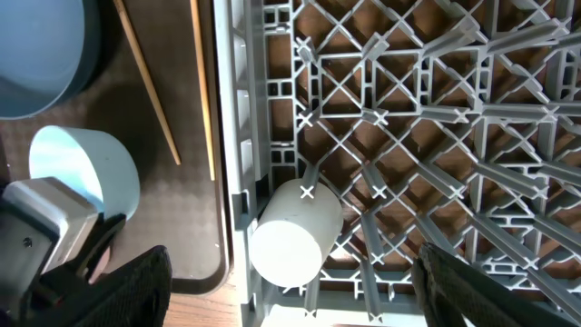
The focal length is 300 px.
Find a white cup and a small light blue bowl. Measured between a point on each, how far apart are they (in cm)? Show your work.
White cup: pixel (295, 231), depth ≈ 22.6 cm
Small light blue bowl: pixel (83, 171), depth ≈ 26.2 cm
Difference across the image ≈ 19.4 cm
Depth difference = 26.2 − 22.6 = 3.6 cm
Distance = √(difference across the image² + depth difference²) = √(19.4² + 3.6²) = 19.7 cm
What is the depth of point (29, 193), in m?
0.172
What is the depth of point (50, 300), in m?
0.186
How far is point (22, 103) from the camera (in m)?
0.321
